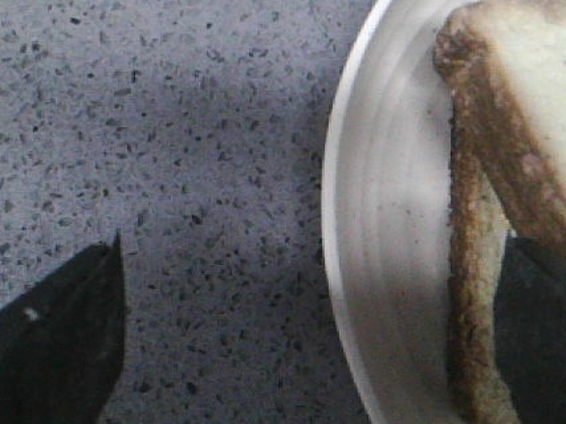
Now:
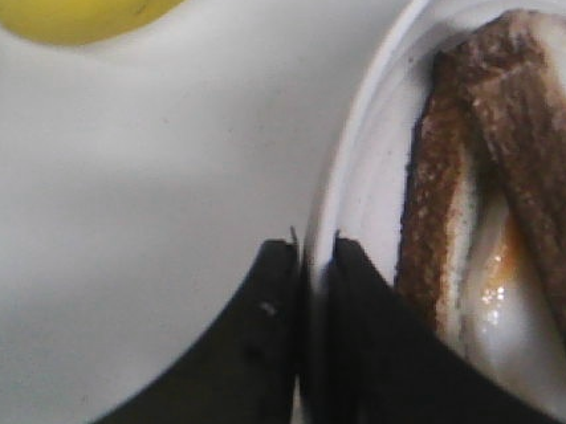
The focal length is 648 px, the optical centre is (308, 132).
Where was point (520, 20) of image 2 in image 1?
moved
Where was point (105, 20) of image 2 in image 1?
out of view
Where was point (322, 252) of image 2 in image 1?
moved
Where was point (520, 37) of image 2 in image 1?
moved
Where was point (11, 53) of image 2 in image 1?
out of view
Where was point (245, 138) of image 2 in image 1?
out of view
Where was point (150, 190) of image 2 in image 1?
out of view
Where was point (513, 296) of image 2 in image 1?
out of view
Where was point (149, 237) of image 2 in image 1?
out of view
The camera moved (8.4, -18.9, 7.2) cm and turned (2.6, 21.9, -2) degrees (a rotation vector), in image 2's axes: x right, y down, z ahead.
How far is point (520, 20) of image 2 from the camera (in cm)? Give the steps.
Match in image 1: it moved, so can't triangulate
Depth by eye ≈ 14.1 cm
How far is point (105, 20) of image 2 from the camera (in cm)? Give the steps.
Match in image 1: out of view, so can't triangulate
Depth by eye ≈ 17.7 cm
